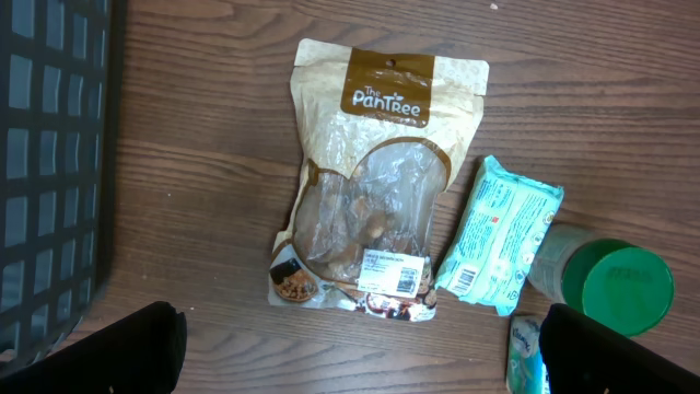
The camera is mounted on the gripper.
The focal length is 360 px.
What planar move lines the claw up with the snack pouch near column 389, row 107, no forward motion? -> 3.0 cm to the right, then 1.3 cm up
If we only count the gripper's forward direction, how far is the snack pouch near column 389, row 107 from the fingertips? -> 21.0 cm
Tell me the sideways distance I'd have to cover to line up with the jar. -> 16.9 cm to the right
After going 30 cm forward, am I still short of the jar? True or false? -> false
